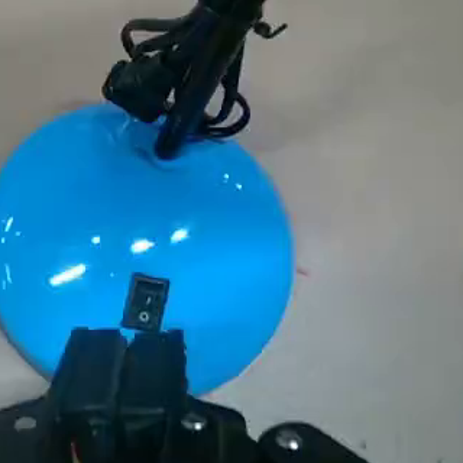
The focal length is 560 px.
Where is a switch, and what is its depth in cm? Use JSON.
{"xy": [148, 304], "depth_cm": 20.7}
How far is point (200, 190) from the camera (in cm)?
26.2
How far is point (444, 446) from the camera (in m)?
0.246
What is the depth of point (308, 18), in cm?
34.4
